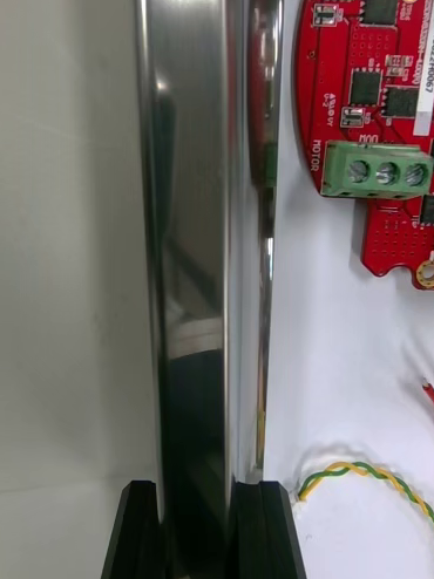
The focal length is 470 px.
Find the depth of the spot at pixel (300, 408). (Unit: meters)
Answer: 0.11 meters
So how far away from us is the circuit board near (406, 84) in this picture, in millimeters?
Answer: 87 millimeters
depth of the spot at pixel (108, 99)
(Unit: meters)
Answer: 0.08 meters
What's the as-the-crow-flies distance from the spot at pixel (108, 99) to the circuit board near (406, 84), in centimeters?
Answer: 6 centimeters
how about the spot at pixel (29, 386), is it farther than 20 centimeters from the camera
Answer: nope
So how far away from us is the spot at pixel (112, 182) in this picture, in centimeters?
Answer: 9 centimeters
